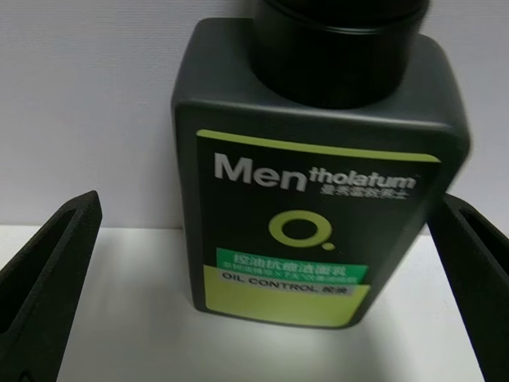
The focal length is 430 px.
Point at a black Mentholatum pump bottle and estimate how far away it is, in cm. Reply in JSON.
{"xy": [287, 213], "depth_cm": 10.9}
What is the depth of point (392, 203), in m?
0.102
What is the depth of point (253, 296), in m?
0.146
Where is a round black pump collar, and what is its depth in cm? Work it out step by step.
Location: (336, 63)
Endpoints: (250, 46), (412, 46)
Span in pixels = 412 - 250 = 162 px
Real span ≈ 3.3 cm
Distance = focal length * real span / span in pixels = 430 * 3.3 / 162 = 8.8 cm
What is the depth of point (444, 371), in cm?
15.9
